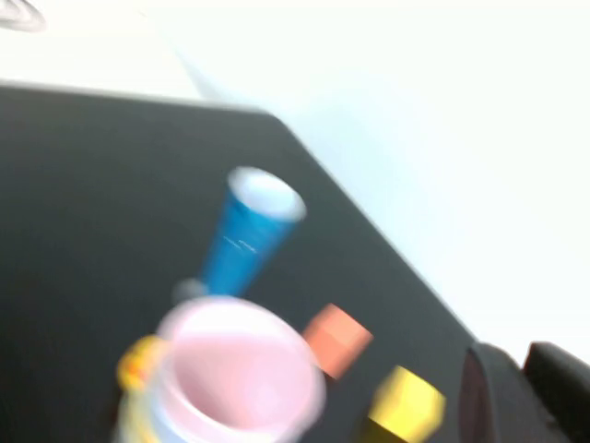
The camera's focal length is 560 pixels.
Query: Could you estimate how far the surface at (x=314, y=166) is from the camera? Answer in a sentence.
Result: The camera's distance to the surface at (x=314, y=166) comes out to 687 millimeters.
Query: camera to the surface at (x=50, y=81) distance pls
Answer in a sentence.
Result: The range from the camera to the surface at (x=50, y=81) is 598 millimeters.
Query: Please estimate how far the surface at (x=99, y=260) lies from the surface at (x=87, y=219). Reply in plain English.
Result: Straight-line distance, the surface at (x=99, y=260) to the surface at (x=87, y=219): 47 millimeters.
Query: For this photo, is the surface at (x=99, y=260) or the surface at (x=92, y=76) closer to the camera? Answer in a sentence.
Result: Of the surface at (x=99, y=260) and the surface at (x=92, y=76), nearest the camera position is the surface at (x=99, y=260).
